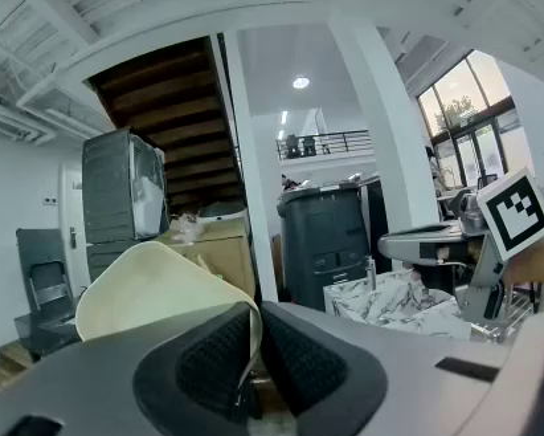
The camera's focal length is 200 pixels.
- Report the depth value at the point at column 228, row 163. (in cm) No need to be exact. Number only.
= 254
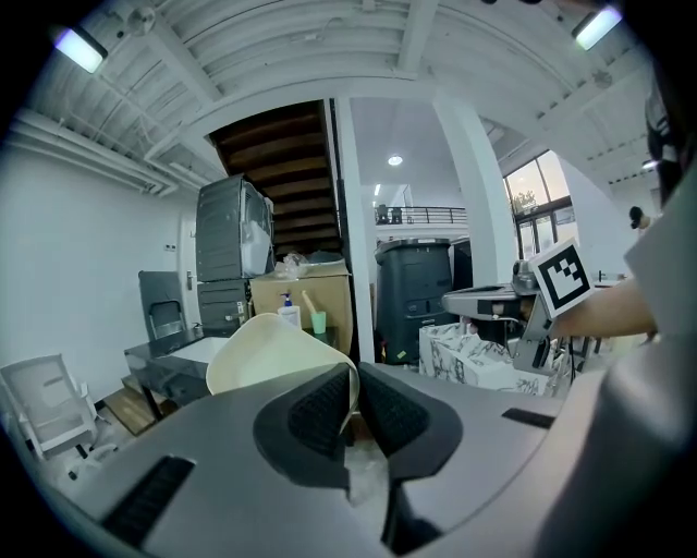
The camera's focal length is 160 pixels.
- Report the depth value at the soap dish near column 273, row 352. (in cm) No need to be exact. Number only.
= 13
